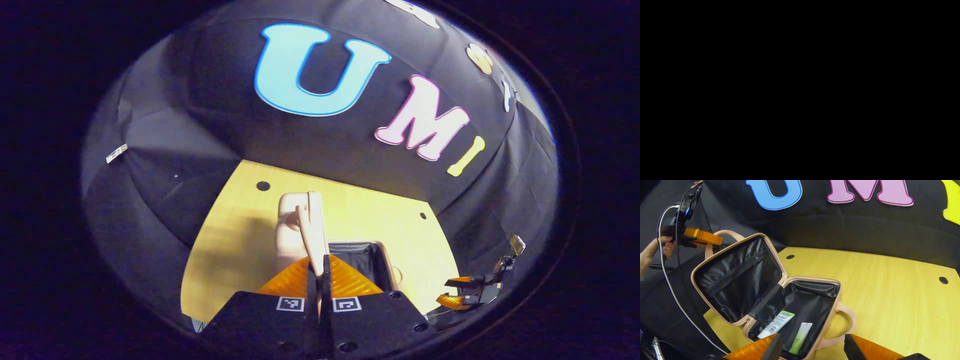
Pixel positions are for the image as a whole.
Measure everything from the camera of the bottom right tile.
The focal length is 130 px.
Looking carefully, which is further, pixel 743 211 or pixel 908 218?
pixel 743 211

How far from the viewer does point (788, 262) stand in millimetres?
789

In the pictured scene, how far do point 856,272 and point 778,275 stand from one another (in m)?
0.344

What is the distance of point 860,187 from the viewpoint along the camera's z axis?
39.7 centimetres

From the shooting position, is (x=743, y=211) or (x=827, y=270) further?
(x=743, y=211)

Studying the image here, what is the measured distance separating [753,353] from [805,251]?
2.611 ft

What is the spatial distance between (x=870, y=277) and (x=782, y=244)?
2.251 ft

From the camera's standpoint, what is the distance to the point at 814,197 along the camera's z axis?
53.9cm

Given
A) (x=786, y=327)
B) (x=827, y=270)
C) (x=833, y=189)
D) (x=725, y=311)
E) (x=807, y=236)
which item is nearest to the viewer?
(x=725, y=311)

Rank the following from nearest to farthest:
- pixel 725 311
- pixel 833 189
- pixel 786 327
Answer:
pixel 725 311 → pixel 786 327 → pixel 833 189

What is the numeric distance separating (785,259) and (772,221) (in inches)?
11.80

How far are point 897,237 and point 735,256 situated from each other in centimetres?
68.4

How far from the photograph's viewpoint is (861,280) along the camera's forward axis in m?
0.500

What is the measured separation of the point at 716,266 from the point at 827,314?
37.0cm

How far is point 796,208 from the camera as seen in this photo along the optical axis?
2.082 ft

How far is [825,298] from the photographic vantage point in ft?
1.427

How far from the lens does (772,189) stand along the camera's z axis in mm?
563

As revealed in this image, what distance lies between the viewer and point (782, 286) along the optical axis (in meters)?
0.467

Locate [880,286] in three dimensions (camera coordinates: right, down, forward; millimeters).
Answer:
(320, 68, 440)

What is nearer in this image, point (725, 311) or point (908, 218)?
point (725, 311)

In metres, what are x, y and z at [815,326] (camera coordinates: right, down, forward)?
(0.043, 0.188, 0.345)

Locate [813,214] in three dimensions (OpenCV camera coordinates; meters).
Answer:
(0.065, -0.334, 0.622)

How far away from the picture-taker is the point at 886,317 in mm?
320
